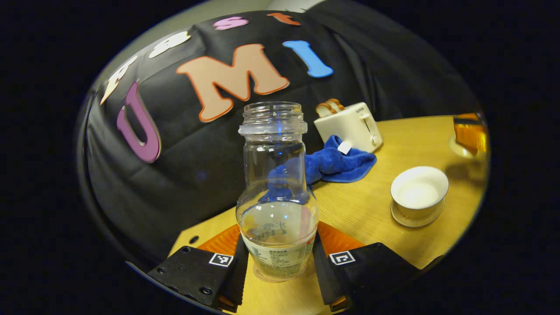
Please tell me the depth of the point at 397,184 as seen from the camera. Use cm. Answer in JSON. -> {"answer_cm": 13.1}
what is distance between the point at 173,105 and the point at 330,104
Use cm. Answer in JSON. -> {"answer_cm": 52.4}
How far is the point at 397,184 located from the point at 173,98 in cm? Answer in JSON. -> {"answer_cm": 62.3}
